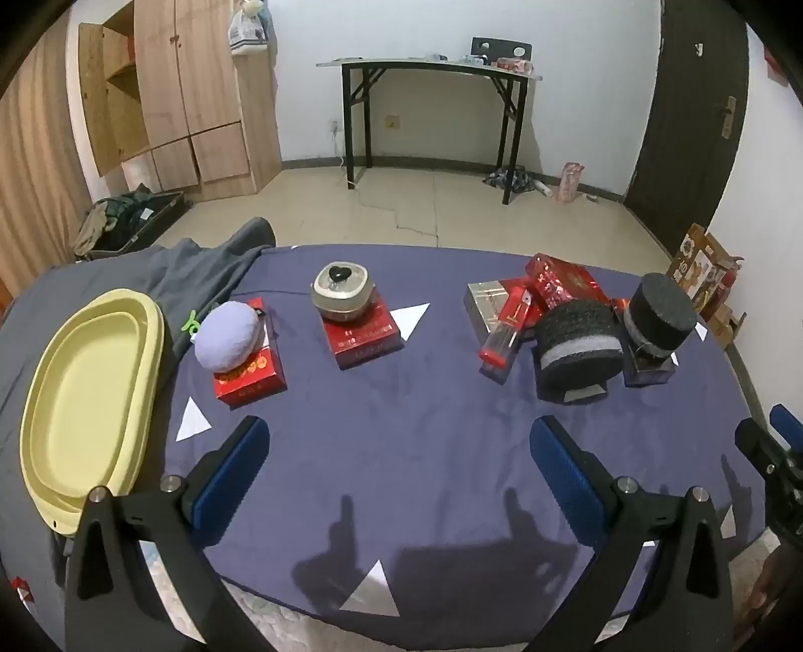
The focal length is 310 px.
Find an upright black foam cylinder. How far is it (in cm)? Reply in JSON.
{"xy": [658, 313], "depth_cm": 18.5}
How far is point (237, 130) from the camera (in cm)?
120.6
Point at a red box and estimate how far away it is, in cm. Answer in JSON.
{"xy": [250, 378], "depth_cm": 19.0}
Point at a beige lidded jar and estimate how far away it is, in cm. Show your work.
Location: (344, 292)
Edge pixels: (313, 283), (371, 299)
Apparent size = sqrt((371 - 313)**2 + (299 - 283)**2) = 60 px
Real size ~ 4.4 cm
Distance = focal length * real size / apparent size = 310 * 4.4 / 60 = 22.7 cm
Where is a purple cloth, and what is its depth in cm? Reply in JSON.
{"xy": [427, 442], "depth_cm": 20.3}
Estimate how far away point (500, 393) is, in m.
0.225
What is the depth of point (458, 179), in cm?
159.3
